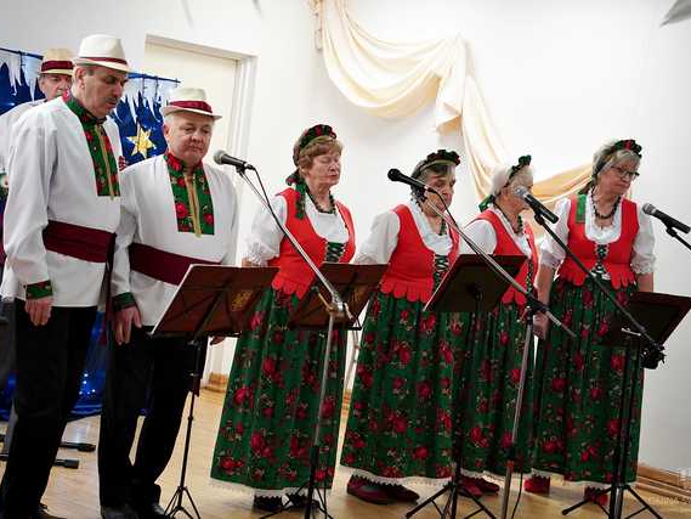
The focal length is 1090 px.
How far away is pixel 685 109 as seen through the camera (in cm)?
657

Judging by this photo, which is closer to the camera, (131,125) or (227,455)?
(227,455)

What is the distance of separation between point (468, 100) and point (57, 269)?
4.46 m

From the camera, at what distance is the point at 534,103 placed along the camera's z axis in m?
7.33

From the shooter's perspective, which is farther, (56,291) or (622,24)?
(622,24)

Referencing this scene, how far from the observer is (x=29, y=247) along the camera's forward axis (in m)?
3.50

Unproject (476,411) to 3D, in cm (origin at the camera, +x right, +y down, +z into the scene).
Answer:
(66, 77, 552)

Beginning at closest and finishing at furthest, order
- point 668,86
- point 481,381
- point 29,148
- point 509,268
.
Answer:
point 29,148 → point 509,268 → point 481,381 → point 668,86

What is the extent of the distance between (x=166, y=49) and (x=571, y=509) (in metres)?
4.36

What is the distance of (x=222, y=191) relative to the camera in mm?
4255

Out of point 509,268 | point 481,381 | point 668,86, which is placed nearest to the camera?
point 509,268

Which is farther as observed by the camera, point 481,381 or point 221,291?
point 481,381

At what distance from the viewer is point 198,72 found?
26.4 ft

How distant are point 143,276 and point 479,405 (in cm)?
218

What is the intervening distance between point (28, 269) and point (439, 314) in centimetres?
230

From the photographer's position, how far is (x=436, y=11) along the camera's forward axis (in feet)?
26.2

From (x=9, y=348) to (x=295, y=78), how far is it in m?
3.35

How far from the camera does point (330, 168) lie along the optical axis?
16.0 ft

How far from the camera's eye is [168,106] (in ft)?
13.6

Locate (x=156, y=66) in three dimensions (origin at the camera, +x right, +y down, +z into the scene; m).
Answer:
(-1.36, -1.39, 7.82)

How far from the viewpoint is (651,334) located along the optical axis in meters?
4.88

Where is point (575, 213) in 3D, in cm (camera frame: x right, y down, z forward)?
(122, -25, 582)

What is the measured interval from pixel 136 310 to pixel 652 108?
13.1 feet
